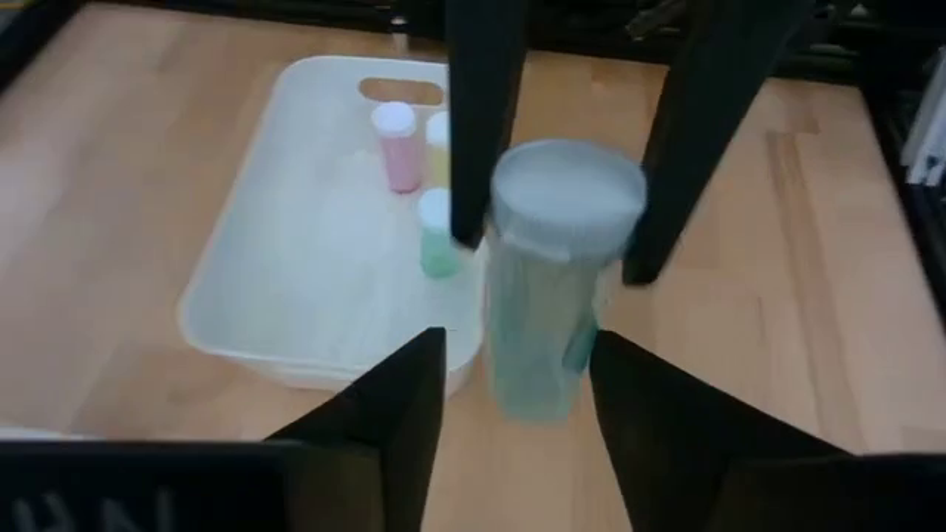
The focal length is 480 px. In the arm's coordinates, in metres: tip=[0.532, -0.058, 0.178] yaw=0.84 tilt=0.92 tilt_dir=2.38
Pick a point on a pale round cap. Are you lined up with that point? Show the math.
Pale round cap: at (569, 191)
Going straight down, the gripper lands at: (521, 354)
Offset right in the picture ≈ 0.004 m
Offset up in the picture ≈ 0.012 m
Picture right, in the arm's axes = (cos(yaw), sin(yaw)) = (cos(0.84), sin(0.84)) = (0.667, 0.745)
Picture up, in the arm's axes = (-sin(yaw), cos(yaw)) = (-0.745, 0.667)
Move = offset right × picture right + offset up × picture up = 0.004 × (0.667, 0.745) + 0.012 × (-0.745, 0.667) = (-0.006, 0.011) m
New position = tip + move = (0.532, -0.058) + (-0.006, 0.011) = (0.526, -0.047) m
Length of the move = √((-0.006)² + 0.011²) = 0.013 m
Lined up (within 0.02 m)? 0.013 < 0.02, so yes
